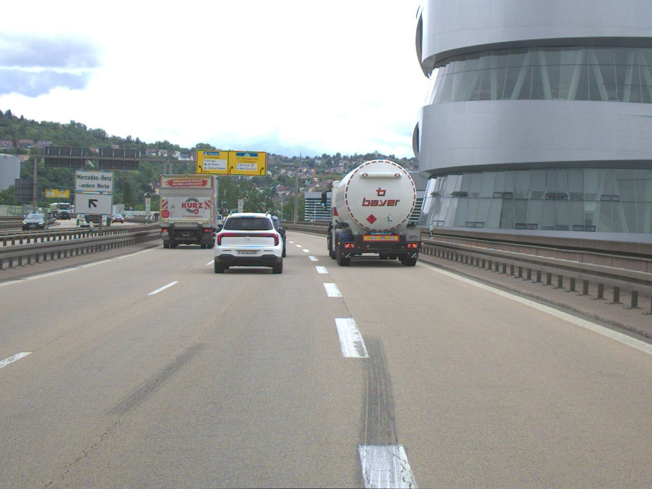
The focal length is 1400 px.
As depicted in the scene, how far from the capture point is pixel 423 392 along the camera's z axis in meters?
12.6

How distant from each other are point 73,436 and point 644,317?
13049 mm

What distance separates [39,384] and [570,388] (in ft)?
16.0

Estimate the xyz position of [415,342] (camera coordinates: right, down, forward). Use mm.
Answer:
(1118, 1219, 17527)

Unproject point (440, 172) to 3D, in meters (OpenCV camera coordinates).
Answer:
(3.54, -2.20, 43.31)

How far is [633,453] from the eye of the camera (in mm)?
9373

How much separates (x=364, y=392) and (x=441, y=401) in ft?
2.76

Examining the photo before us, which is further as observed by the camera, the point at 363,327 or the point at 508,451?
the point at 363,327

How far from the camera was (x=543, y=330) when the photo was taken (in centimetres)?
1955

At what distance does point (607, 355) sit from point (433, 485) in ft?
27.3

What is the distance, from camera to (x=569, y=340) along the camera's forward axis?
1801cm

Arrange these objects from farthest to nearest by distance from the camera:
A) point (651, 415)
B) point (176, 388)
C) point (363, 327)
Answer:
point (363, 327)
point (176, 388)
point (651, 415)

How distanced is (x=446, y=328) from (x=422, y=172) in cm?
2393

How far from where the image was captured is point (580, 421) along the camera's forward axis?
10854mm

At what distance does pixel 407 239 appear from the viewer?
1698 inches

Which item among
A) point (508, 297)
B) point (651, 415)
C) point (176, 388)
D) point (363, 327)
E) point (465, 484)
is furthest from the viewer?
point (508, 297)

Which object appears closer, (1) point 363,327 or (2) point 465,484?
(2) point 465,484

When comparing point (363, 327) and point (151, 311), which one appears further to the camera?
point (151, 311)

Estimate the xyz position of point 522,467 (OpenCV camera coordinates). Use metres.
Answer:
(1.24, 1.39, 8.80)

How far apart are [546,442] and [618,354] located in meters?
6.54

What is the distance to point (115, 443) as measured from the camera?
9522mm

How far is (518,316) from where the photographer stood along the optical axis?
22.2 m

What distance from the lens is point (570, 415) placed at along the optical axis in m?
11.2
